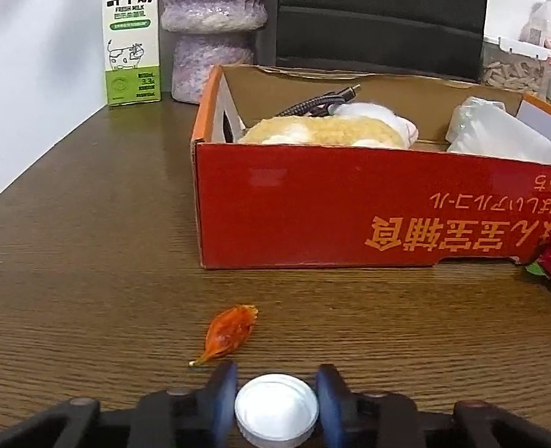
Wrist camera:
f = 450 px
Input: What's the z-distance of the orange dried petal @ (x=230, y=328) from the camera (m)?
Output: The orange dried petal @ (x=230, y=328) sits about 0.183 meters away.
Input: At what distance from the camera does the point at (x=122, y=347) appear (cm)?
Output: It's roughly 18.5 centimeters from the lens.
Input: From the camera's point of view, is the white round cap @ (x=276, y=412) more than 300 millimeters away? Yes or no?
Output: No.
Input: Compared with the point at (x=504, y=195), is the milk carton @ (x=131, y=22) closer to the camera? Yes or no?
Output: No.
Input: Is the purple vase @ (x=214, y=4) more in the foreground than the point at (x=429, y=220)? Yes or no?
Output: No.
